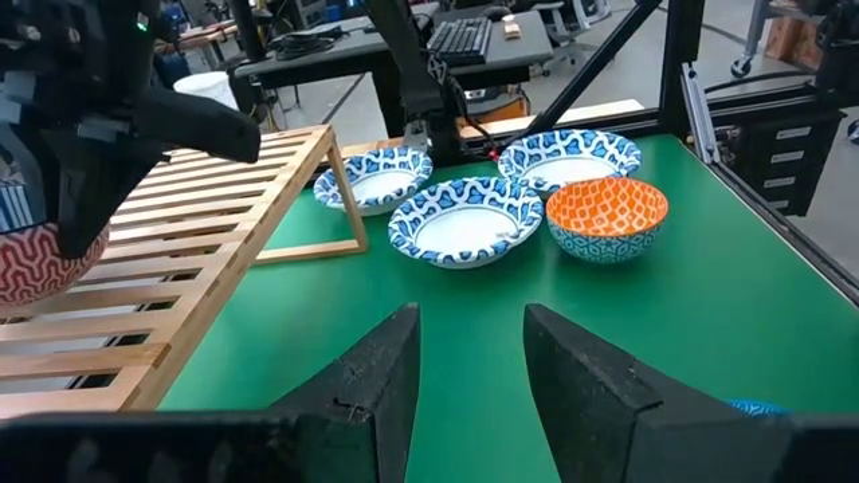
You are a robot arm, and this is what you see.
How far to go forward till I'm level with the red-patterned bowl at [32, 269], in centimeters?
11.7 cm
What depth does the camera see the orange bowl at [607, 219] at, in centimeters?
49.6 cm
State whether the red-patterned bowl at [32, 269] appears left or right of the gripper.
Left
How far across, left or right, is the orange bowl at [607, 219] from the jaws, in centimeters?
Right by 18.8 cm
